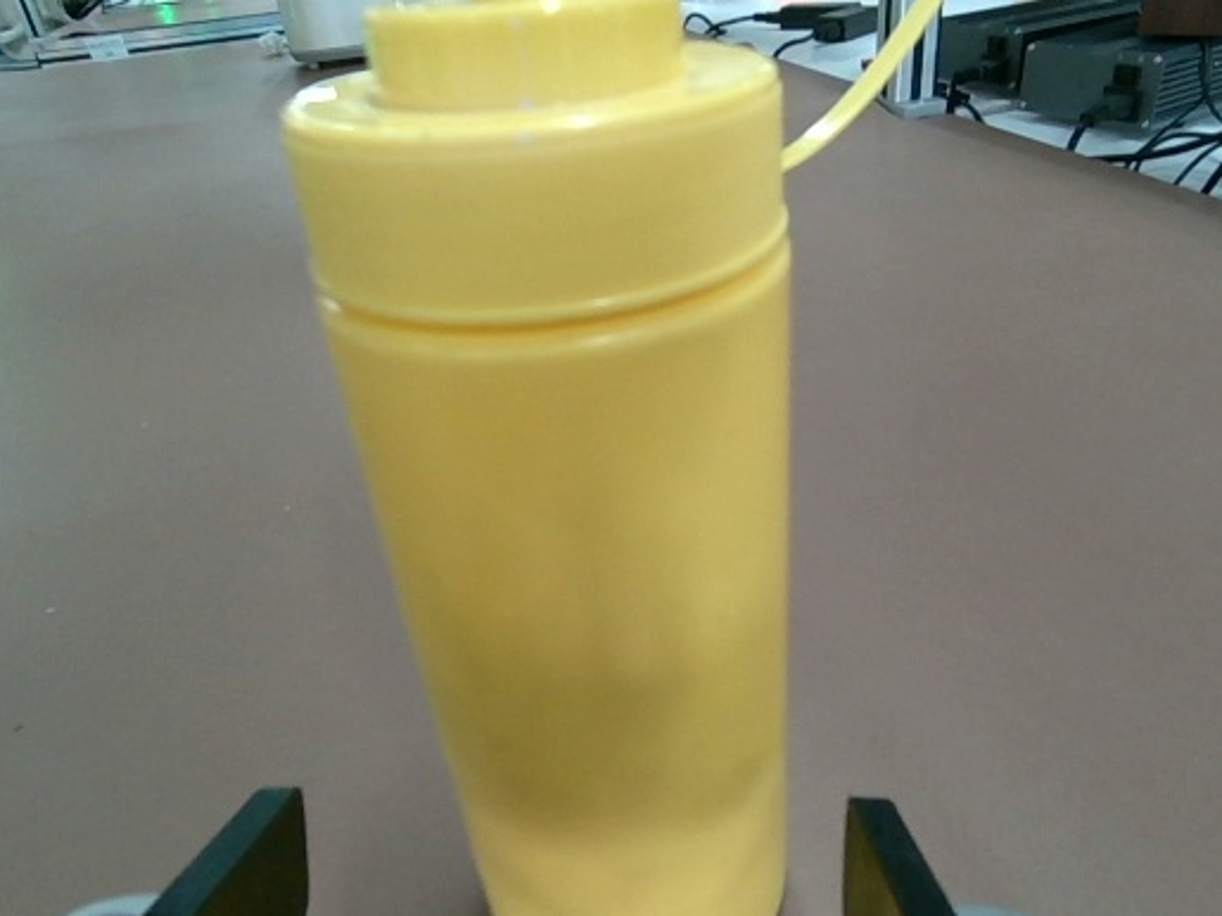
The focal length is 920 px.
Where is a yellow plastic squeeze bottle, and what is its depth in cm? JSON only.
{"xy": [539, 188], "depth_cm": 9.0}
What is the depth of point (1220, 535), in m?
0.278
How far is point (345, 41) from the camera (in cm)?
131.5
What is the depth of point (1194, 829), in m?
0.197
